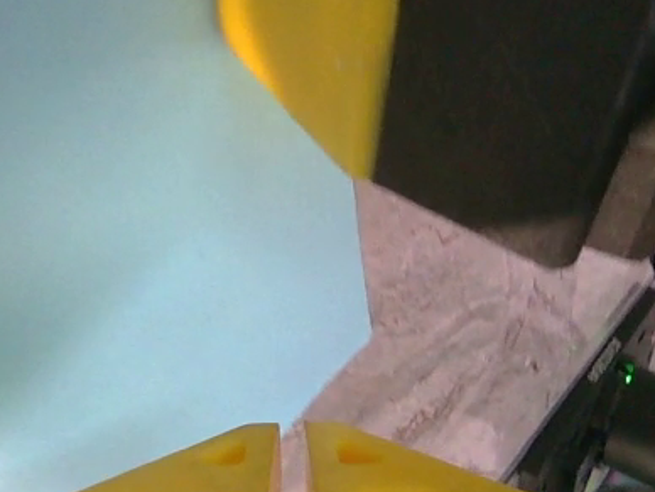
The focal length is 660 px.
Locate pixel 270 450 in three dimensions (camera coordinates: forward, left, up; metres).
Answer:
(0.081, 0.007, -0.025)

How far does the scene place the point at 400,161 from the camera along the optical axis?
9.6 cm

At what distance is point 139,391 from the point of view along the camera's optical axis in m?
0.122

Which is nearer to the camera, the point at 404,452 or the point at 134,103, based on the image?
the point at 404,452

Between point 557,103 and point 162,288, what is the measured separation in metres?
0.073

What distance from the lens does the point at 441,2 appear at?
0.080 metres

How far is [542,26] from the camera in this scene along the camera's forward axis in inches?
3.17

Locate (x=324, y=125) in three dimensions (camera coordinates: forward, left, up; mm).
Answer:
(98, 0, 18)

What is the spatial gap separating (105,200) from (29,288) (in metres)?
0.018

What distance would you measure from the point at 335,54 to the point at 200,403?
3.12 inches

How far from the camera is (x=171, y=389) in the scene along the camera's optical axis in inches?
5.05

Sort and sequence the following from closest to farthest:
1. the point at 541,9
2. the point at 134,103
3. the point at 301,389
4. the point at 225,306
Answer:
the point at 541,9 → the point at 134,103 → the point at 225,306 → the point at 301,389

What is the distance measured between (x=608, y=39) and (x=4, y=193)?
8.2cm

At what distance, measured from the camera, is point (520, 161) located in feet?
0.304

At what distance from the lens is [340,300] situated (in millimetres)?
167

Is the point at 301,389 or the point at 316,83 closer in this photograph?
the point at 316,83

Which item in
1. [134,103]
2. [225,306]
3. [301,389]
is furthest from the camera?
[301,389]

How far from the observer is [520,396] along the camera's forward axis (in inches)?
12.03

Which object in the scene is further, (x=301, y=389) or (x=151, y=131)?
(x=301, y=389)

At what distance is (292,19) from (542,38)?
34 millimetres

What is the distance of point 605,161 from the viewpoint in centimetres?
9.1

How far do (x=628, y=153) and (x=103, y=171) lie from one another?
78 millimetres

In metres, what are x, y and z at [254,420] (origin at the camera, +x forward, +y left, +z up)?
(0.153, 0.017, -0.040)
